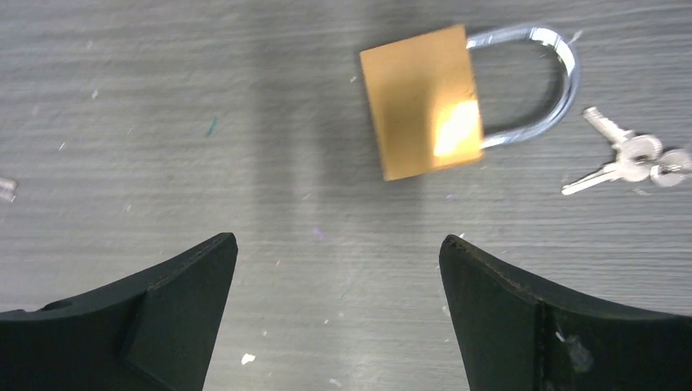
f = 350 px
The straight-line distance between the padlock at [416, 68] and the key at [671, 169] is 141 millimetres.
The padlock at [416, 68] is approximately 63 millimetres in width.
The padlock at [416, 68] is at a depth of 169 millimetres.
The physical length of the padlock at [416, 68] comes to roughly 104 millimetres.
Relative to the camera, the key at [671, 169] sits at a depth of 178 millimetres.
